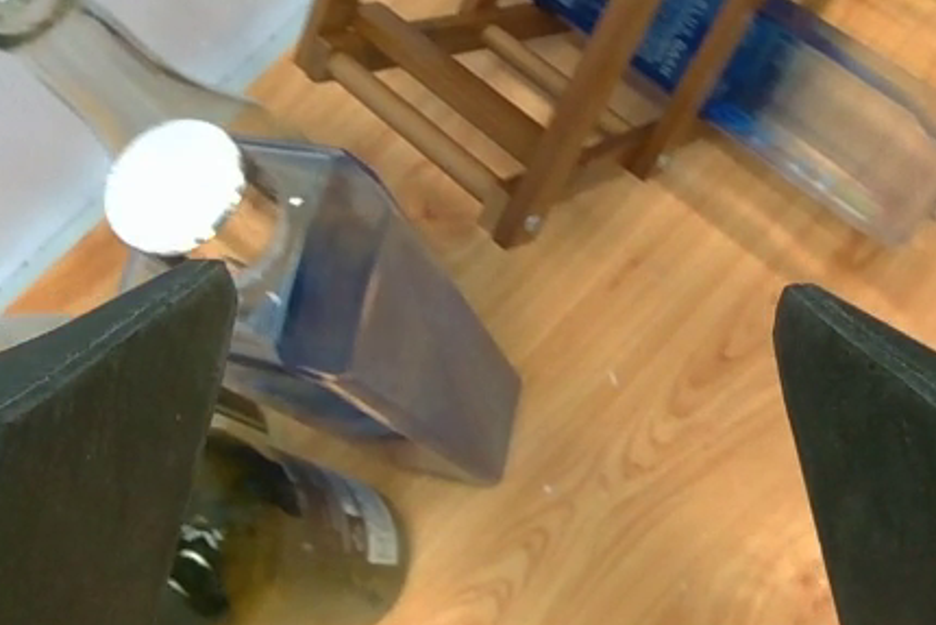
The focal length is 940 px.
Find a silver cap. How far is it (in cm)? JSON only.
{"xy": [177, 175], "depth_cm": 21.3}
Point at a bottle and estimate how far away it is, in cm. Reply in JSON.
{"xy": [395, 373], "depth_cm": 28.9}
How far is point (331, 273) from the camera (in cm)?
24.8
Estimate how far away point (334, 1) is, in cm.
38.3
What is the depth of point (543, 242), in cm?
52.3
